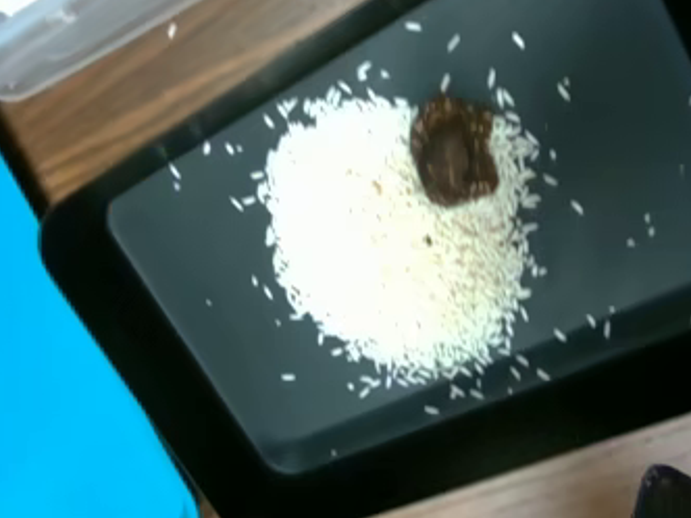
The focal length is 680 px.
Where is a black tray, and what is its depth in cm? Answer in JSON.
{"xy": [304, 456], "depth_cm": 34.2}
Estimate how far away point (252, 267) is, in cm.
31.0
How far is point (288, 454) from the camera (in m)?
0.344
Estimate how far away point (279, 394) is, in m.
0.332
